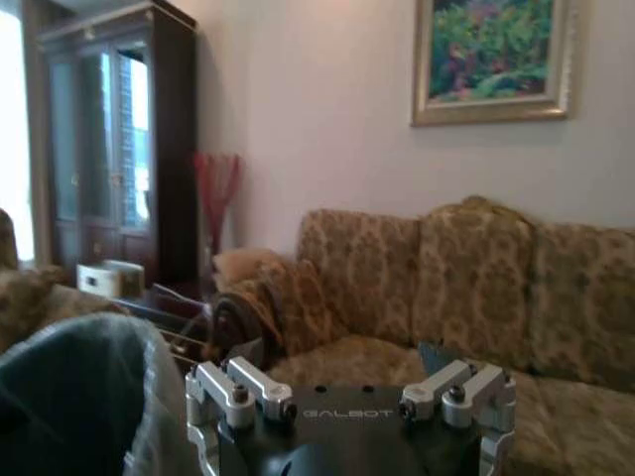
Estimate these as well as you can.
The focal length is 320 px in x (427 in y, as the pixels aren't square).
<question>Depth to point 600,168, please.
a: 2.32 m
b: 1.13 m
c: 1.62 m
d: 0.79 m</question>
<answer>c</answer>
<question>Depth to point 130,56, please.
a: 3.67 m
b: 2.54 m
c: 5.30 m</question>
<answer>b</answer>
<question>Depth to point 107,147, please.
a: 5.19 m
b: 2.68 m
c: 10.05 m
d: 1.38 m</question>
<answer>b</answer>
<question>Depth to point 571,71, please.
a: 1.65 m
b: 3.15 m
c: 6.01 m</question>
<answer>a</answer>
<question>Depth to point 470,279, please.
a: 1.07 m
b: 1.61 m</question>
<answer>b</answer>
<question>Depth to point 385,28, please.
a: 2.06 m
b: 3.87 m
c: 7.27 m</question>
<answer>a</answer>
